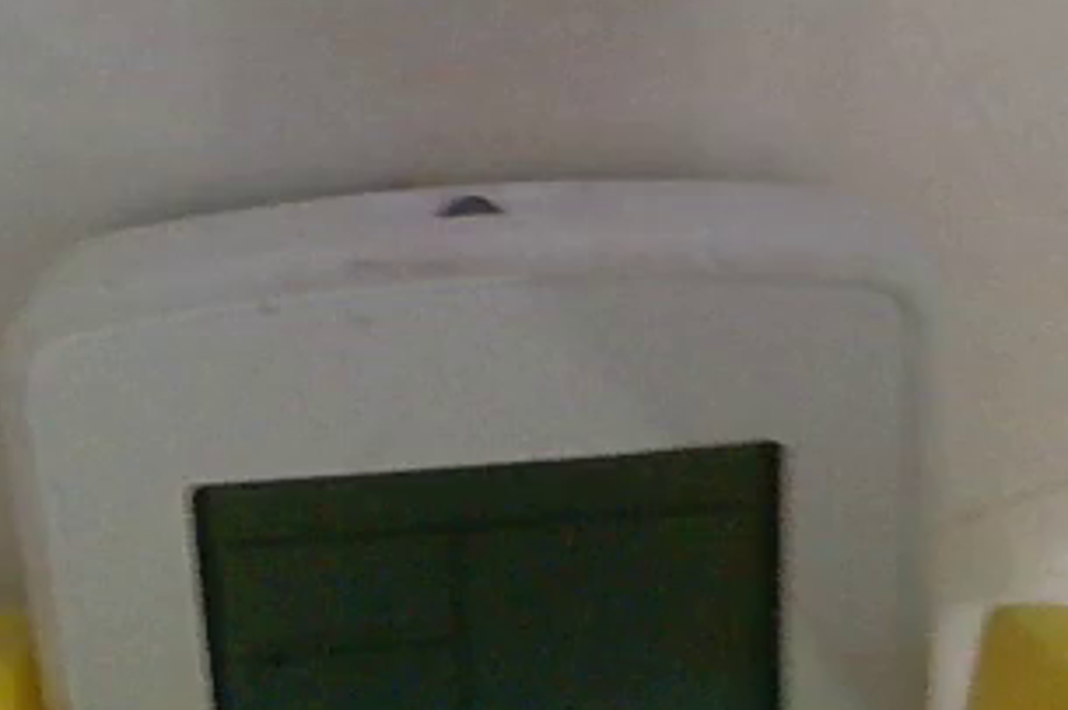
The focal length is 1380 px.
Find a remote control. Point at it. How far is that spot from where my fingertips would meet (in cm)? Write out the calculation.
Where the fingertips would meet: pixel (529, 678), depth ≈ 9.4 cm
Remote control: pixel (470, 624), depth ≈ 8.3 cm
Forward = object depth - fingertip depth = 8.3 - 9.4 = -1.1 cm
Right of the fingertips ≈ -0.4 cm
Down from the fingertips ≈ -0.7 cm
Total distance = sqrt(forward^2 + right^2 + down^2) = sqrt((-1.1)^2 + (-0.4)^2 + (-0.7)^2) = 1.4 cm
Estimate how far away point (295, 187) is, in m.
0.09
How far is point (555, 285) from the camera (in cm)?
7.9
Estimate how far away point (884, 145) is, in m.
0.09
